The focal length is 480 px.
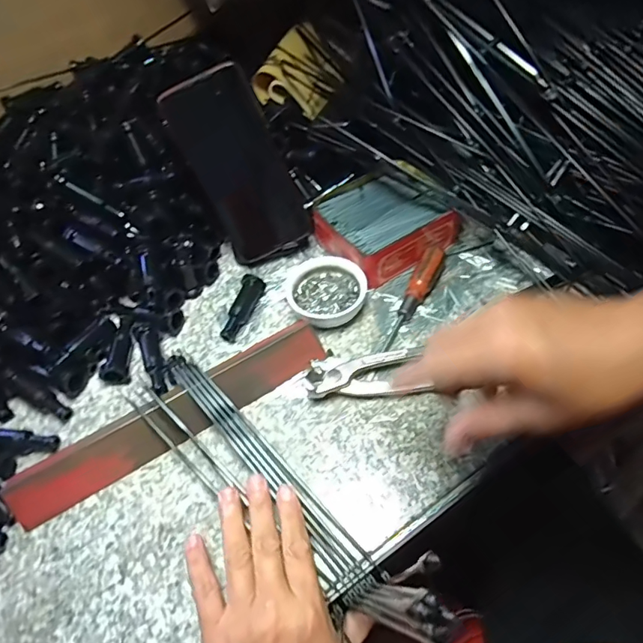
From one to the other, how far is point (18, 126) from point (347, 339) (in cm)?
46.1

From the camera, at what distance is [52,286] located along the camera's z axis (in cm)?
43.6

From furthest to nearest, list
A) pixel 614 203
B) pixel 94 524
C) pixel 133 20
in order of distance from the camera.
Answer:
pixel 133 20
pixel 614 203
pixel 94 524

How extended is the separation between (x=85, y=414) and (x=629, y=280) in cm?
48.0

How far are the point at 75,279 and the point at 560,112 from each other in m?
0.464

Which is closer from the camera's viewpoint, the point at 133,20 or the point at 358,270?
the point at 358,270

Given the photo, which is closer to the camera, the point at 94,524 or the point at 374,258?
the point at 94,524

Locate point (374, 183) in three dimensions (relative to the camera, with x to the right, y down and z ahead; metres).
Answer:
(0.056, -0.146, 0.509)

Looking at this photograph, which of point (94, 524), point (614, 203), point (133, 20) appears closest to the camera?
point (94, 524)

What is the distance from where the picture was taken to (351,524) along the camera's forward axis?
1.106ft

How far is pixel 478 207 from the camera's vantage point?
46.6 centimetres

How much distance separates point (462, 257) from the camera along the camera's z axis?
1.597 feet

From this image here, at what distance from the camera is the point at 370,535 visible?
332 millimetres

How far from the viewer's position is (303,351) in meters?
0.420

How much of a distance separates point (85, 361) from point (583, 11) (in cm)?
54.7

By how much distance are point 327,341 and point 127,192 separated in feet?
0.855

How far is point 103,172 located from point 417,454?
1.316ft

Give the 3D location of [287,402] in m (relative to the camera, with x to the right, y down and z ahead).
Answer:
(-0.029, 0.068, 0.400)

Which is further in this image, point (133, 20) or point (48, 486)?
point (133, 20)

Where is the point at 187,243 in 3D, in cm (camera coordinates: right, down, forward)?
(-13.1, -7.6, 46.9)

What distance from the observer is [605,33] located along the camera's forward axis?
423mm

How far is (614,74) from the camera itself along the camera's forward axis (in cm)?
41.6

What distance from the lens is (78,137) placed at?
49.6cm
